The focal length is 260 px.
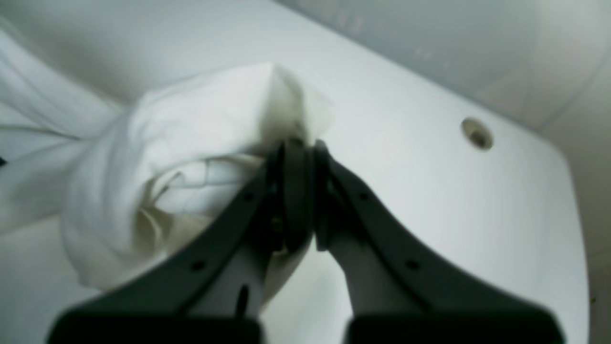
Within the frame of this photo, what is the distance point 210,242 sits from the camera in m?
0.067

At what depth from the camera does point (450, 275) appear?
5.6 cm

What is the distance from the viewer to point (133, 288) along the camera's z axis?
5.2cm

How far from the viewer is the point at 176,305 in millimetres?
48

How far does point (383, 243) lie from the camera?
0.065 m

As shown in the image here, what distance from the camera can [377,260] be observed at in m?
0.063
